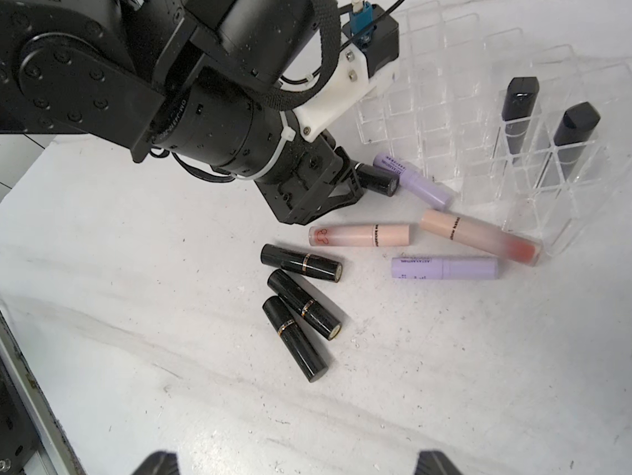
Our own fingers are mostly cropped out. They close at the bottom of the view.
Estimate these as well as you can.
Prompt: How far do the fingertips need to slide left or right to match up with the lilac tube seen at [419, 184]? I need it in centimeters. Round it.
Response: right 11

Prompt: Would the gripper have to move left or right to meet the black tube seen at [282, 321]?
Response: left

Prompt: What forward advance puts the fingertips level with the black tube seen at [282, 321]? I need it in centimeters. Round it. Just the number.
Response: 21

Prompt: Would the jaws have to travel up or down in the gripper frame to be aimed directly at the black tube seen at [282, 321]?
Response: down

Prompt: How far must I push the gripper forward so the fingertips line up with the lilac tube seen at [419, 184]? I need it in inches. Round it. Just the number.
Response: 11

